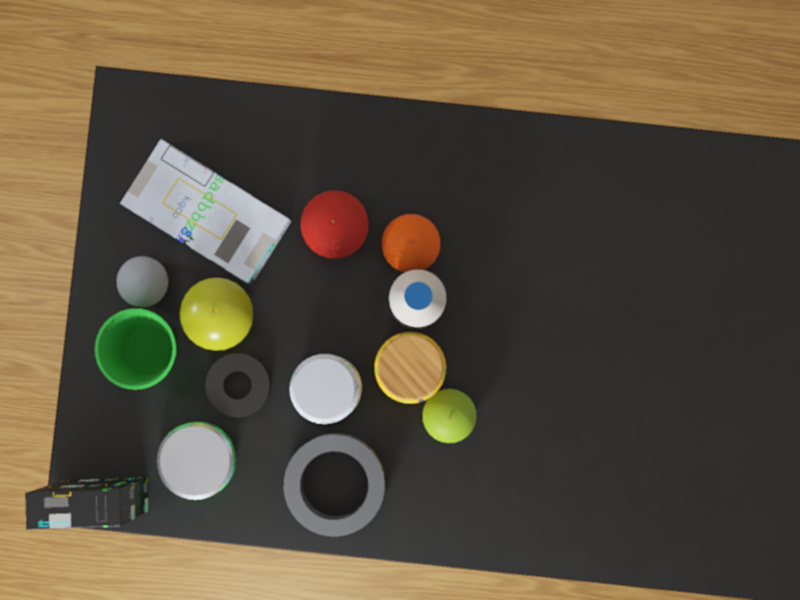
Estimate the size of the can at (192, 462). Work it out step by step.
Physical size ≈ 8.6 cm
Endpoints: (168, 487), (223, 432)
Size in the image = √((223 − 168)² + (487 − 432)²) = 78 px
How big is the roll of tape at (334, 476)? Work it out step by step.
Physical size ≈ 11.2 cm
Endpoints: (334, 433), (334, 535)
Size in the image = 535 − 433 = 102 px
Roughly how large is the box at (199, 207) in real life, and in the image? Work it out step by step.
Physical size ≈ 17.3 cm
Endpoints: (140, 171), (271, 252)
Size in the image = √((271 − 140)² + (252 − 171)²) = 154 px
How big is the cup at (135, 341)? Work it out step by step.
Physical size ≈ 8.6 cm
Endpoints: (135, 309), (135, 388)
Size in the image = 388 − 309 = 79 px
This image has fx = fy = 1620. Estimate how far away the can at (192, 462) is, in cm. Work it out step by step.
Depth = focal length × physical size / size in the image = 1620 × 8.6 / 78 = 178.6 cm
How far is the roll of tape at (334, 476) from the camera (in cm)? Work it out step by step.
Depth = focal length × physical size / size in the image = 1620 × 11.2 / 102 = 177.9 cm
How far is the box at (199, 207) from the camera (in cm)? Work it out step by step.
Depth = focal length × physical size / size in the image = 1620 × 17.3 / 154 = 182.0 cm
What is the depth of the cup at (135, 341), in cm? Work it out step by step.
Depth = focal length × physical size / size in the image = 1620 × 8.6 / 79 = 176.4 cm
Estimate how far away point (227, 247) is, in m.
1.82
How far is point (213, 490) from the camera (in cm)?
180.3
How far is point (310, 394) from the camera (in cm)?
170.9
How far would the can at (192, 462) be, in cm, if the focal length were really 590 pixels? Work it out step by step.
Depth = focal length × physical size / size in the image = 590 × 8.6 / 78 = 65.1 cm
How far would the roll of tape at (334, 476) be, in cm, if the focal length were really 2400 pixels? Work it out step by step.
Depth = focal length × physical size / size in the image = 2400 × 11.2 / 102 = 263.5 cm
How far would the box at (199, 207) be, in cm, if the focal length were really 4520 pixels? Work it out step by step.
Depth = focal length × physical size / size in the image = 4520 × 17.3 / 154 = 507.8 cm
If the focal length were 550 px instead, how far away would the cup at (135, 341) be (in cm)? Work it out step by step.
Depth = focal length × physical size / size in the image = 550 × 8.6 / 79 = 59.9 cm
